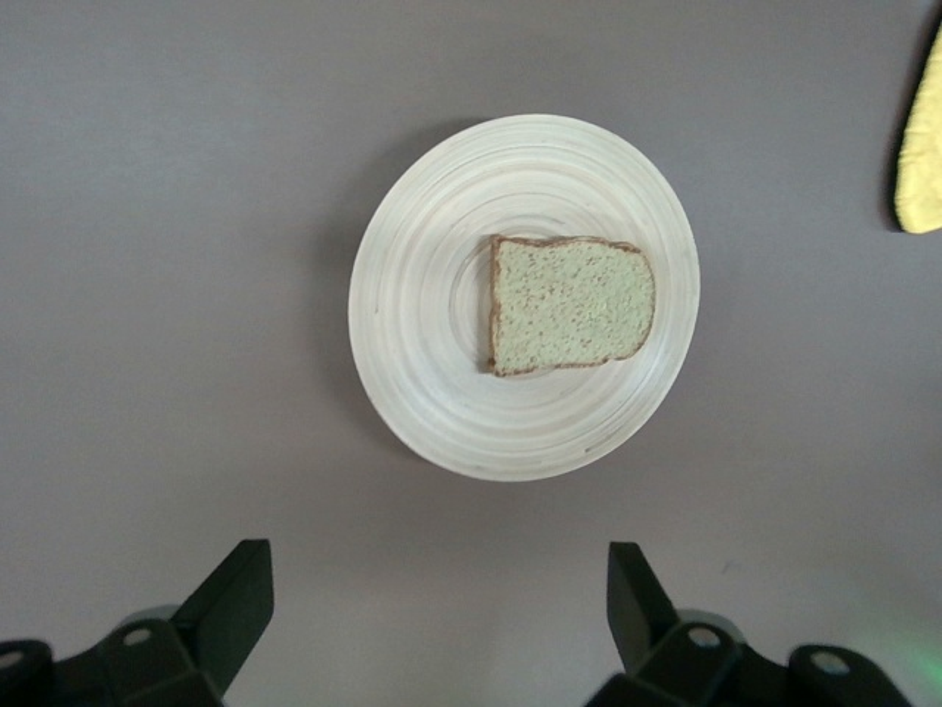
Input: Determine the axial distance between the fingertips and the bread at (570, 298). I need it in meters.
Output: 0.329 meters
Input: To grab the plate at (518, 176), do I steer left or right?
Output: right
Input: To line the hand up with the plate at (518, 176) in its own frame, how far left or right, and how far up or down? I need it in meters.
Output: 0.044 meters to the right, then 0.183 meters up
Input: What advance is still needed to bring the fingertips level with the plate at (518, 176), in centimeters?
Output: 30.7 centimeters
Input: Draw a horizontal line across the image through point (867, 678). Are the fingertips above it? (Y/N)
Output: Y
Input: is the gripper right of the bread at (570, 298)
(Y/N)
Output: N
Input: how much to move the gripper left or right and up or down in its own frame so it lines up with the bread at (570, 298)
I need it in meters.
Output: 0.090 meters to the right, then 0.086 meters up
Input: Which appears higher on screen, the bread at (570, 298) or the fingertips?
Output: the bread at (570, 298)
